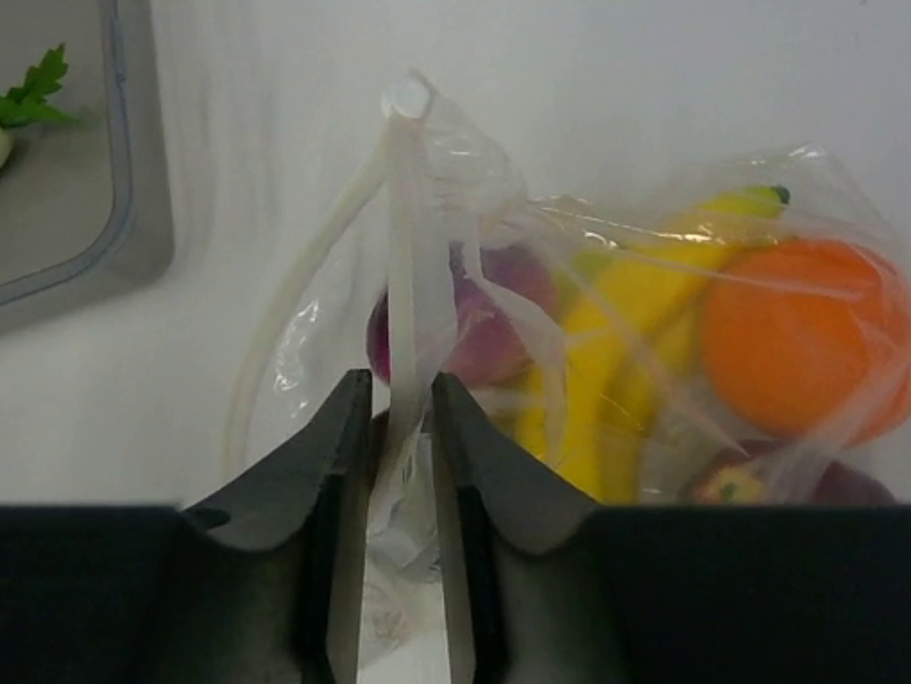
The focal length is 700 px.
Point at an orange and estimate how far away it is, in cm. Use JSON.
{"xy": [808, 326], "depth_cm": 24.6}
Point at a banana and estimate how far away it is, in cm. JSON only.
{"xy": [638, 307], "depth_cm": 27.5}
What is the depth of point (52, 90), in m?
0.445
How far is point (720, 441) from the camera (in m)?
0.262
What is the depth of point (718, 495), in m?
0.246
